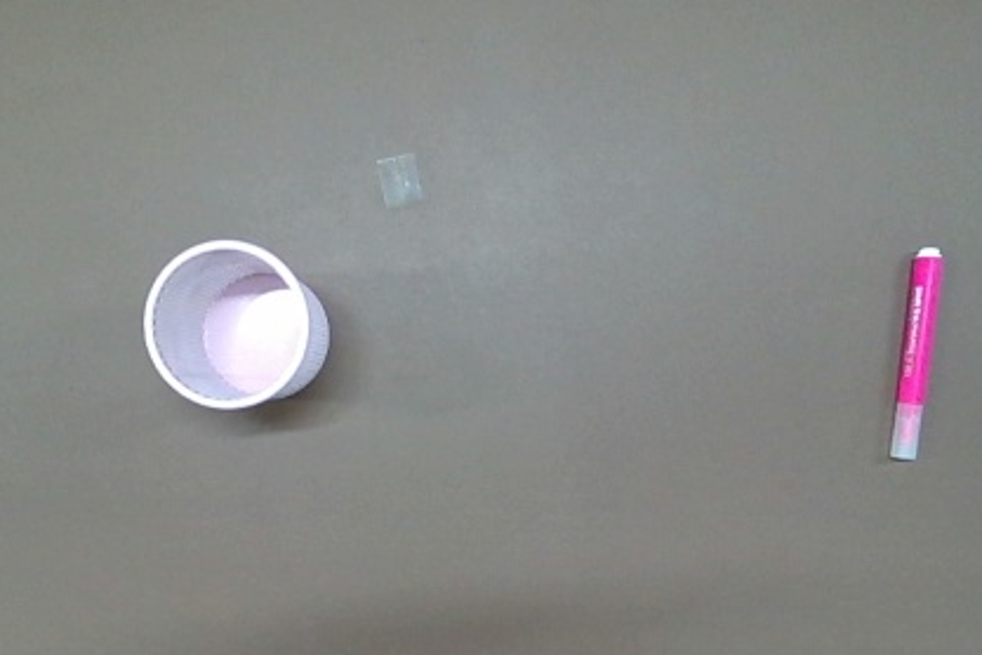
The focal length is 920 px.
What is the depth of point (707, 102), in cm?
55.0
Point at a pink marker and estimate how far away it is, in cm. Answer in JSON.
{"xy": [921, 319], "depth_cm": 55.8}
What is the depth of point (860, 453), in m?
0.575
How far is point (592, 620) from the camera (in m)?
0.594
